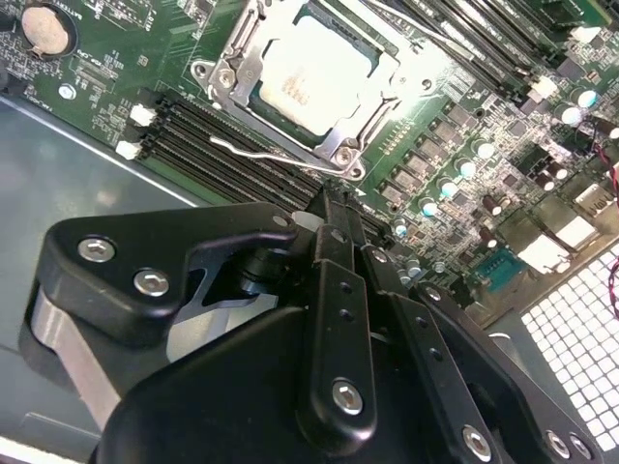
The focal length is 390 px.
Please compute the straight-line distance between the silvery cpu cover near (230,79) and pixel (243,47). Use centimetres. It comes to 1.6 centimetres.
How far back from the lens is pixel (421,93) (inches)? It's roughly 7.3 inches from the lens.
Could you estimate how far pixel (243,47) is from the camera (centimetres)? 17.3 centimetres or so.
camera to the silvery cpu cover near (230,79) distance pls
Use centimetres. I'd estimate 18.1 centimetres.
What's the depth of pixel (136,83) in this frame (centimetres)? Approximately 18.9 centimetres.
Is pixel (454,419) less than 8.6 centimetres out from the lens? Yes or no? Yes
